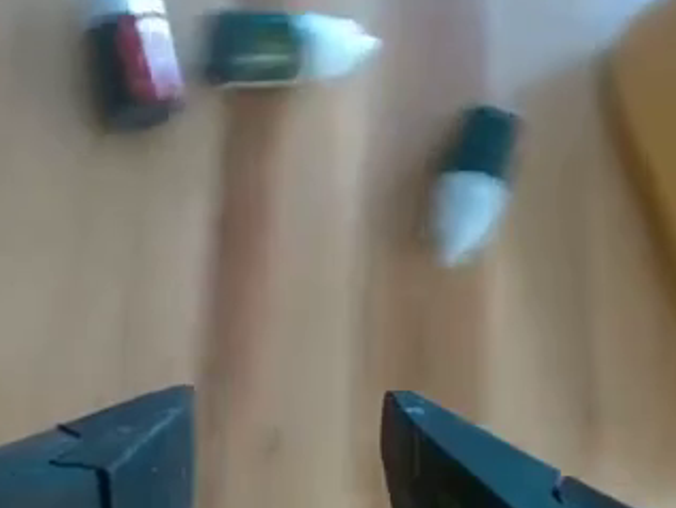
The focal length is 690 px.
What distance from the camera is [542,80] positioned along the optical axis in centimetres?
25.4

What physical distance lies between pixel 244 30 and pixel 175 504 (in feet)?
0.421

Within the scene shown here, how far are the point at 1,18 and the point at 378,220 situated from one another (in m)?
0.113

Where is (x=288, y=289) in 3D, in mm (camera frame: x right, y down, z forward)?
(-14, 10, 184)

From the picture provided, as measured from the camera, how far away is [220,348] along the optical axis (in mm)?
170

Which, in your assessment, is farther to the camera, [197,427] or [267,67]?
[267,67]

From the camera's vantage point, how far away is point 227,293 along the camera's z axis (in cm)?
17.5

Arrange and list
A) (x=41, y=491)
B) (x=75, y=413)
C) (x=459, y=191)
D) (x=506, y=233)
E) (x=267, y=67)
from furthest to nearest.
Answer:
(x=506, y=233) → (x=459, y=191) → (x=267, y=67) → (x=75, y=413) → (x=41, y=491)

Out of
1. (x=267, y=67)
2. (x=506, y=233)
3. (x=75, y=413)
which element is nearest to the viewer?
(x=75, y=413)

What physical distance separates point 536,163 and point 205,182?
4.61 inches

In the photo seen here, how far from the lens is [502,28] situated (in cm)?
25.0

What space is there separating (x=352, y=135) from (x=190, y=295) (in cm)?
7.1

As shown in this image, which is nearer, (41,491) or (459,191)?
(41,491)

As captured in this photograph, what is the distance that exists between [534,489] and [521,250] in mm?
162

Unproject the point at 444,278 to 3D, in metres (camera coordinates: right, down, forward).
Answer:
(0.030, 0.008, 0.211)

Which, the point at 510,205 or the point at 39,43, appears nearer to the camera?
the point at 39,43

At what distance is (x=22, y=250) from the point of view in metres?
0.151

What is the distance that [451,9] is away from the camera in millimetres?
240

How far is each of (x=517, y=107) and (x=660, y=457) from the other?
123 mm

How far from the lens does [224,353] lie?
170mm

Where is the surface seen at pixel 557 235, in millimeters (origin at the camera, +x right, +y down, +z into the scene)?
(70, -5, 239)

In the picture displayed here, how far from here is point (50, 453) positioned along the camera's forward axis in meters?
0.068

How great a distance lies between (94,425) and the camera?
0.270 ft
